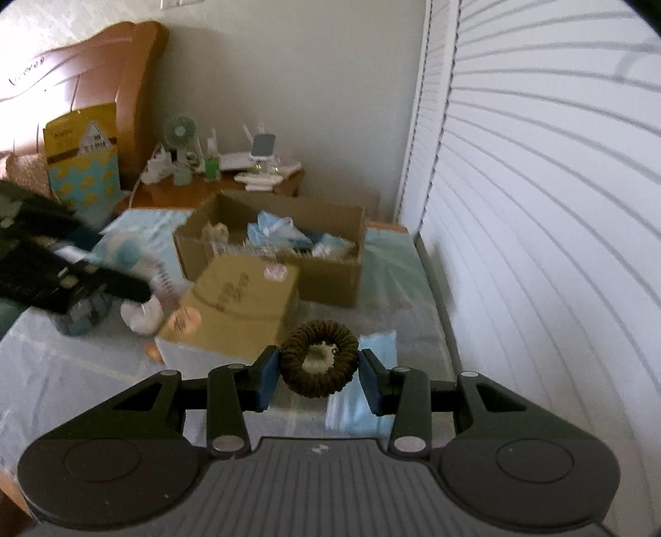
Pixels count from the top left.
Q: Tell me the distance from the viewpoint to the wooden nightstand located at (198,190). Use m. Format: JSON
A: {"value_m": 0.789}
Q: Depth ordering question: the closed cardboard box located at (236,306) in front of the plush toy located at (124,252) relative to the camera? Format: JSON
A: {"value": false}
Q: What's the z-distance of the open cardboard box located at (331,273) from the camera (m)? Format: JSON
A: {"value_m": 0.328}
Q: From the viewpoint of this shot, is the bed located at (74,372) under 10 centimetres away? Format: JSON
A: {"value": false}
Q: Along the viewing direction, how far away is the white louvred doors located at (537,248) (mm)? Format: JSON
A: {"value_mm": 195}
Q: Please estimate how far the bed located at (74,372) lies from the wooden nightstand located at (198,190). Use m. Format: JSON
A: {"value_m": 0.656}
